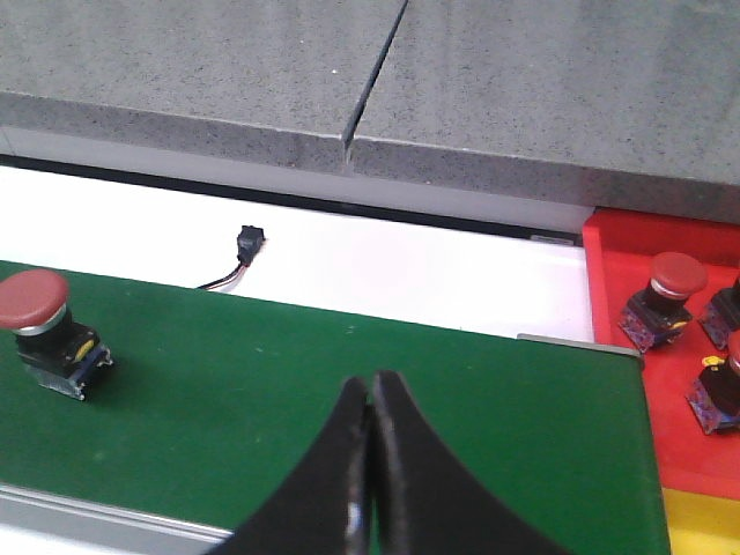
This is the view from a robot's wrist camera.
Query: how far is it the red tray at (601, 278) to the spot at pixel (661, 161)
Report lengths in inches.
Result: 4.1 in or so.
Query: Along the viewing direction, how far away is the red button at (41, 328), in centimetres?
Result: 29.6 cm from the camera.
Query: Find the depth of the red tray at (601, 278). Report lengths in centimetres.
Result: The red tray at (601, 278) sits about 45.8 cm away.
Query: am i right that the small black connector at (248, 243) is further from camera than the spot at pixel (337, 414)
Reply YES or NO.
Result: YES
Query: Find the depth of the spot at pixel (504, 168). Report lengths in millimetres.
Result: Its depth is about 472 mm.
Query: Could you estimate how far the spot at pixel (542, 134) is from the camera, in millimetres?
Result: About 485 mm.
